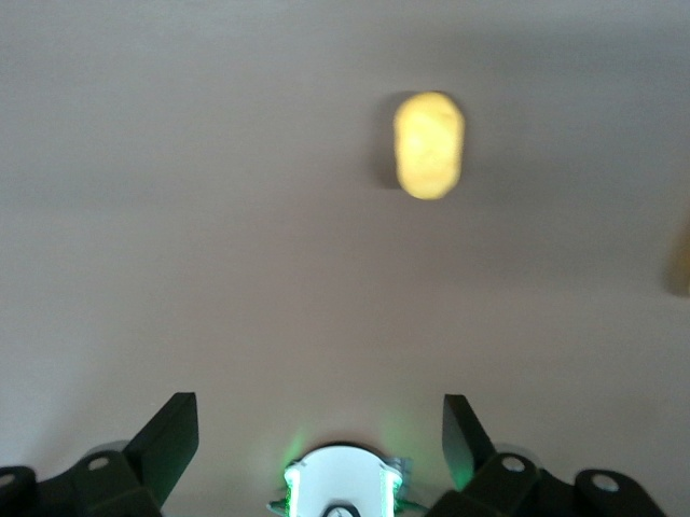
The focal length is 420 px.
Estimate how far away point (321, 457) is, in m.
0.62
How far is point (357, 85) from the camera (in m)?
0.37
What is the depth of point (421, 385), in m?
0.55
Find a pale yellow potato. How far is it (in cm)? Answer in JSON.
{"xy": [429, 123], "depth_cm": 32.9}
